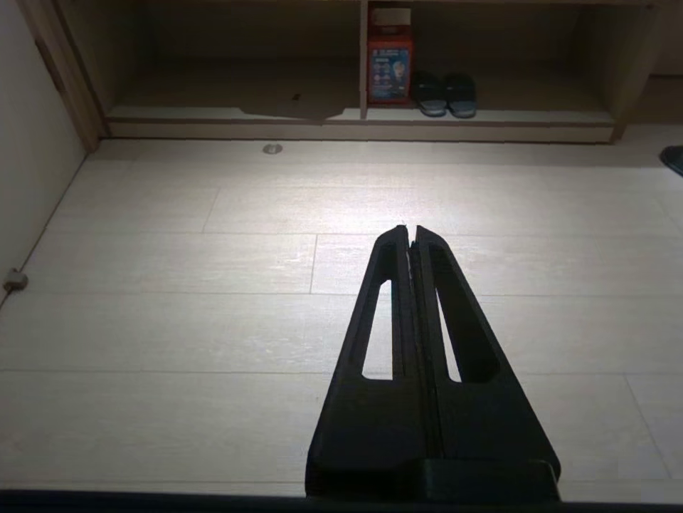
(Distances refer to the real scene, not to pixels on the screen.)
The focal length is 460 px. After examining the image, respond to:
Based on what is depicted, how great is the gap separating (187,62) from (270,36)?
1.057 ft

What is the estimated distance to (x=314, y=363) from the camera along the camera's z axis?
2.896 ft

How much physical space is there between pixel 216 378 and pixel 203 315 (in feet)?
0.519

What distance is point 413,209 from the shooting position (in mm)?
1211

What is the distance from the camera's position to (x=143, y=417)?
2.681 feet

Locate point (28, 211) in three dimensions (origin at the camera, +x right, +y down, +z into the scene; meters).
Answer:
(-0.742, -0.107, 1.138)

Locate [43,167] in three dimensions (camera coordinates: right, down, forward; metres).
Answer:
(-0.751, -0.223, 1.205)

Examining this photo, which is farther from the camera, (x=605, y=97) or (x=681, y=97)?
(x=681, y=97)

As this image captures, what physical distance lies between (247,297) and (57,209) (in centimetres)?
62.4

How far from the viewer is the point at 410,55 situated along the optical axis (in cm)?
138.1

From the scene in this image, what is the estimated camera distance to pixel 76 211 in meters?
1.232

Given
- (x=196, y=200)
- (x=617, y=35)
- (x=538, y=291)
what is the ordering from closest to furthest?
(x=538, y=291) < (x=196, y=200) < (x=617, y=35)

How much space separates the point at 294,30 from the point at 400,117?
0.611m

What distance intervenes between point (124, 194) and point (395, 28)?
3.081 feet

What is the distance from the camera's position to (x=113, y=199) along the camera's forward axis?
1.269 m

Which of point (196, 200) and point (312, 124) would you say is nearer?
point (196, 200)

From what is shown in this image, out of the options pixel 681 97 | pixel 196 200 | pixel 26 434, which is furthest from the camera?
pixel 681 97

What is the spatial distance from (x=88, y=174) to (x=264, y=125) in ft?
1.707

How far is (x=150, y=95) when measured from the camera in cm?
154.8

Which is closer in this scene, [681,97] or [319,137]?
[319,137]

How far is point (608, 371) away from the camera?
33.16 inches

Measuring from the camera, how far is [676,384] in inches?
32.17

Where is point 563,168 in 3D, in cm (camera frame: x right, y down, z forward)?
(66.1, -26.3, 133.7)
